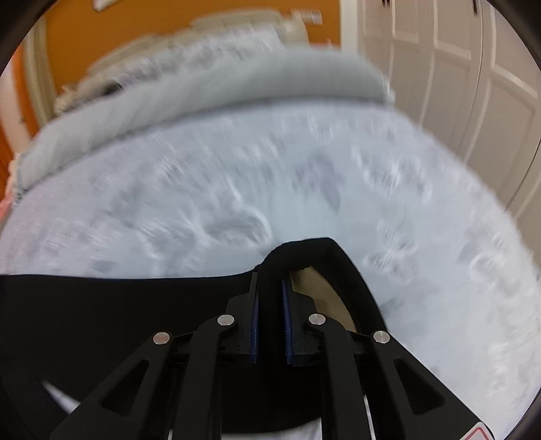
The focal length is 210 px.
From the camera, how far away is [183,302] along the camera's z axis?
0.520 ft

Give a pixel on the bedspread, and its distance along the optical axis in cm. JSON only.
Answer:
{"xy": [338, 176], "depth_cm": 26.6}

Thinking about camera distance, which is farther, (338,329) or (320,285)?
(320,285)

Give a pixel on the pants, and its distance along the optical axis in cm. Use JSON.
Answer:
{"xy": [118, 322], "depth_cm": 14.3}

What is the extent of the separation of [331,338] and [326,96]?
0.583 metres

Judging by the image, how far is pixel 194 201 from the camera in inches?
10.08

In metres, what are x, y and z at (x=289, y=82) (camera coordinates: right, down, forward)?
(0.045, -0.371, 0.444)

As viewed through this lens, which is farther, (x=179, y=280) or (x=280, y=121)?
(x=280, y=121)

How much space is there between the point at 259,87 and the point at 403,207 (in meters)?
0.448

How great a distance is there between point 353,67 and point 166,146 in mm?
524

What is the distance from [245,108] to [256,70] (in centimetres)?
10.9

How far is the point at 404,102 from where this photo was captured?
1.005 metres

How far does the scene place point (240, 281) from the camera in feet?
0.561

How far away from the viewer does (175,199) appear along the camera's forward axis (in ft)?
0.862

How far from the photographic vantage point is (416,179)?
0.257 m

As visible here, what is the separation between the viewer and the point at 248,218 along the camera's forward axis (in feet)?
0.750

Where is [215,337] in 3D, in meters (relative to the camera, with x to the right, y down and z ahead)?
(-0.021, 0.040, 0.068)

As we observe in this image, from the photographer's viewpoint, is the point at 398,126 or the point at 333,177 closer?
the point at 333,177

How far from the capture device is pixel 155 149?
38.5 centimetres
